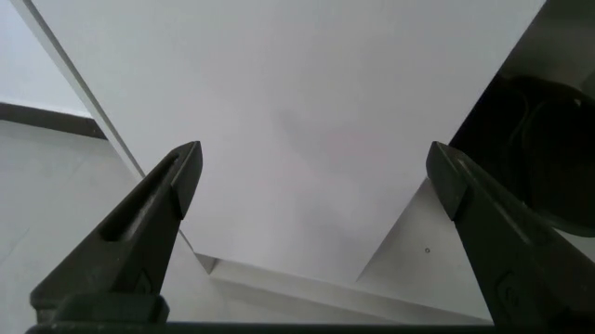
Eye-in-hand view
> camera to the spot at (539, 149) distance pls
Its depth is about 327 millimeters.
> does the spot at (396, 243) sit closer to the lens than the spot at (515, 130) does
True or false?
False.
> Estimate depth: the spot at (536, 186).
313 millimeters.
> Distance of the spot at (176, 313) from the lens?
About 551 millimeters from the camera.
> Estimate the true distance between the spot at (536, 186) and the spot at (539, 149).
Around 43 millimeters, point to point.
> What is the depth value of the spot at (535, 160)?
Approximately 319 millimeters.
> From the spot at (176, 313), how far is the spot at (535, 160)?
Around 593 millimeters.
